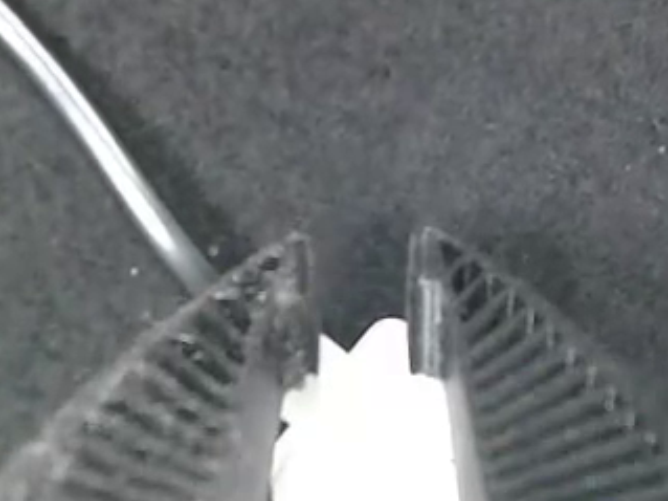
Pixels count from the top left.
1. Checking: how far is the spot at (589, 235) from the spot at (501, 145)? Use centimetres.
around 1.9cm
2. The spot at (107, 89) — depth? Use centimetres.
around 13.2cm
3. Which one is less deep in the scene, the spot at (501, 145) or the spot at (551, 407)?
the spot at (551, 407)
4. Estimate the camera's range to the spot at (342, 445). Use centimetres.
around 13.0cm
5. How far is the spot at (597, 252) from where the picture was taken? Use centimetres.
around 13.8cm
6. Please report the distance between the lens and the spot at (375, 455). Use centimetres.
around 13.0cm
